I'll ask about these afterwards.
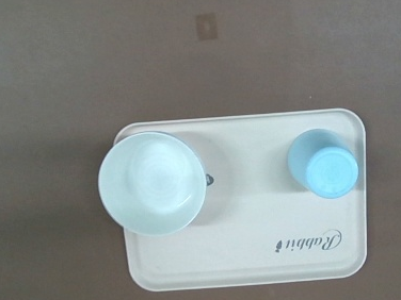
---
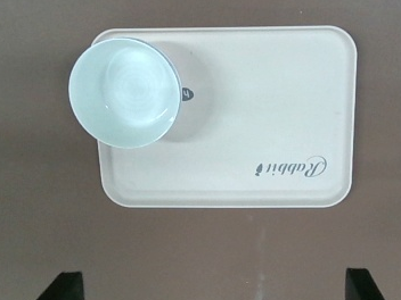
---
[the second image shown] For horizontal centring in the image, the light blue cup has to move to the right.
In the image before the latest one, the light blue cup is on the right.
